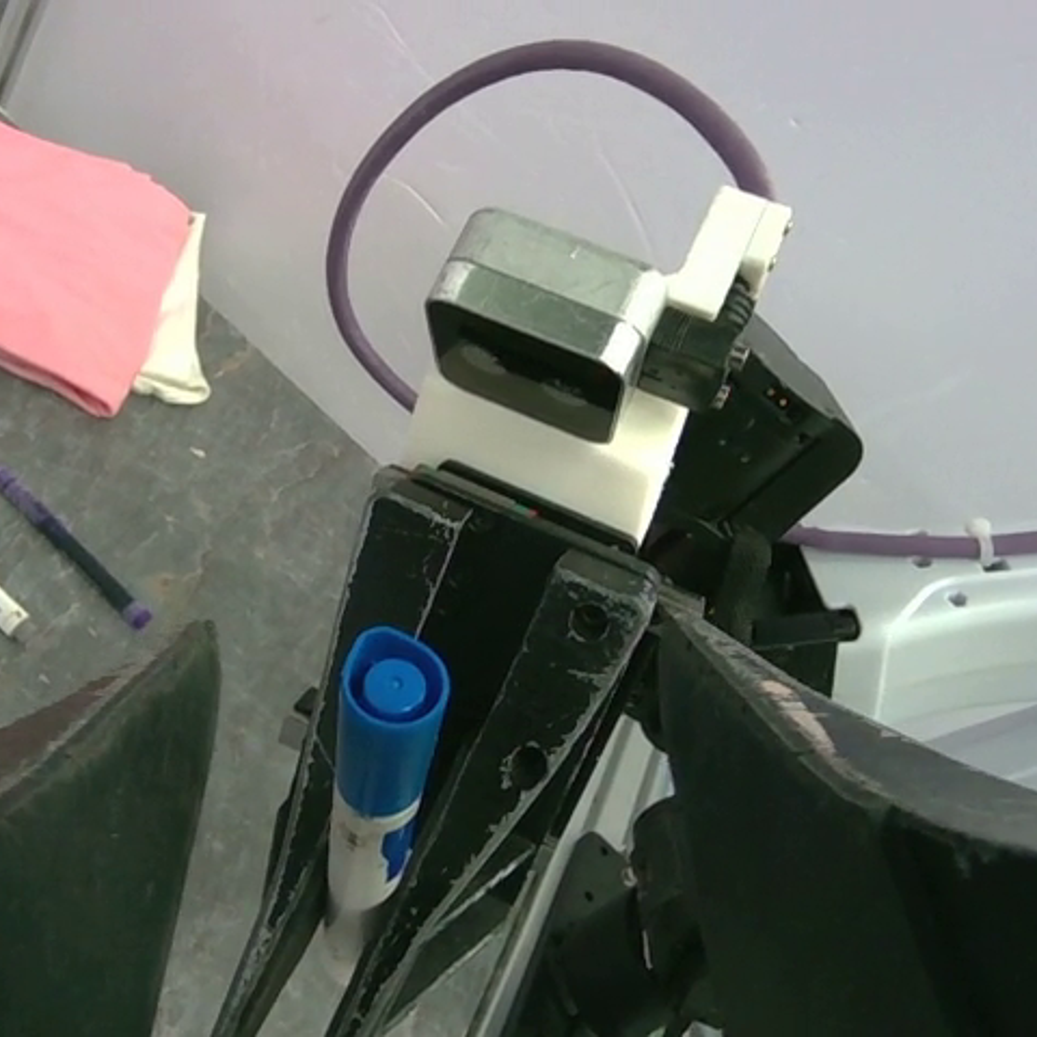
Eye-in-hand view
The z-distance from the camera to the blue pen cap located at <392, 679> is thirteen centimetres.
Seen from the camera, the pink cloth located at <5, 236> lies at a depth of fifty-seven centimetres.
